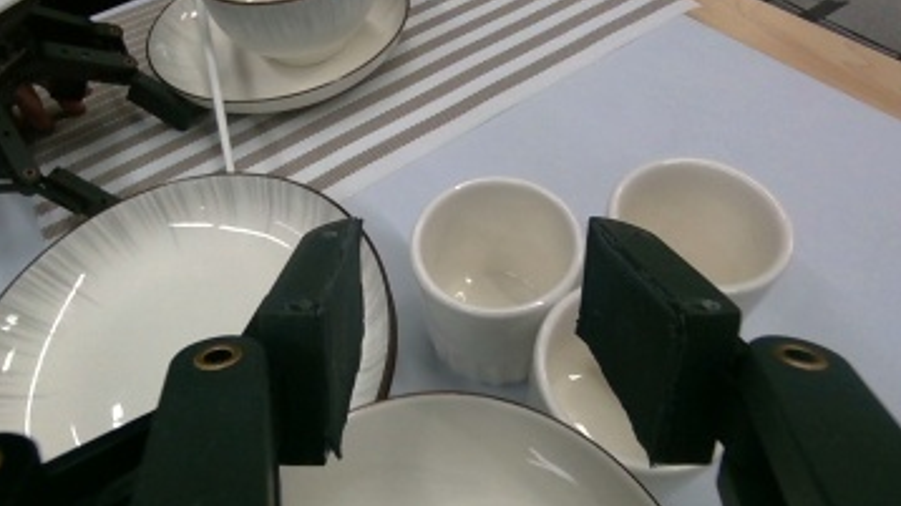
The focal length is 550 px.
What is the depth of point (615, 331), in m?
0.087
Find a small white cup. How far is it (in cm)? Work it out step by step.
Position in the image: (499, 232)
Endpoints: (440, 356), (535, 184)
Span in the image = √((535 − 440)² + (356 − 184)²) = 196 px
True span ≈ 7.9 cm
Depth = focal length × true span ÷ span in the image = 550 × 7.9 ÷ 196 = 22.2 cm
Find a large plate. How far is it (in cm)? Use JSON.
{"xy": [154, 280], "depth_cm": 26.9}
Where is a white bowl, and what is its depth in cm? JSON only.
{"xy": [295, 28], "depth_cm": 32.0}
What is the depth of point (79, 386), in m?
0.241
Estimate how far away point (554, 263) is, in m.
0.216
